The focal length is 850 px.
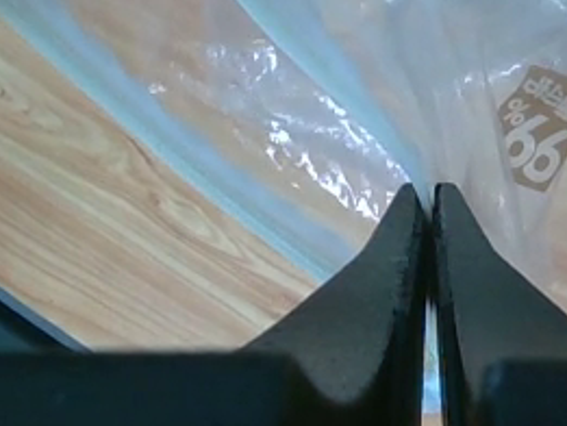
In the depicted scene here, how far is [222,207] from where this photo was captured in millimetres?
311

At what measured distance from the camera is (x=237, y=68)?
0.971 feet

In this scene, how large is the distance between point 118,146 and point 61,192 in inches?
1.49

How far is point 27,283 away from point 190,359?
0.359 m

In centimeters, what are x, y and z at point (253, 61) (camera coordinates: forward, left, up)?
(29.1, 1.0, 5.2)

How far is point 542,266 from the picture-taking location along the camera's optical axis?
0.245m

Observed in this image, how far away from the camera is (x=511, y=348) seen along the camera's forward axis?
7.9 centimetres

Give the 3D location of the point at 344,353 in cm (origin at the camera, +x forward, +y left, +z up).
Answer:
(8.0, -0.6, -1.3)

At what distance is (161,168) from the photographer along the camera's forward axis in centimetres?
32.4

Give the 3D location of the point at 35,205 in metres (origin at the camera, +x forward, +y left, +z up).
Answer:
(0.367, 0.099, 0.004)

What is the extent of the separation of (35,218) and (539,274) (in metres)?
0.214

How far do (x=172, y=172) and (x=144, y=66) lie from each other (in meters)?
0.041

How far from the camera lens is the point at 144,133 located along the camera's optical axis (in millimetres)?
326

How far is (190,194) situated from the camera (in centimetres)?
31.9

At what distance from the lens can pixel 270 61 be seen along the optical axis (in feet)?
0.940

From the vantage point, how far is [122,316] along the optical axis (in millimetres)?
352
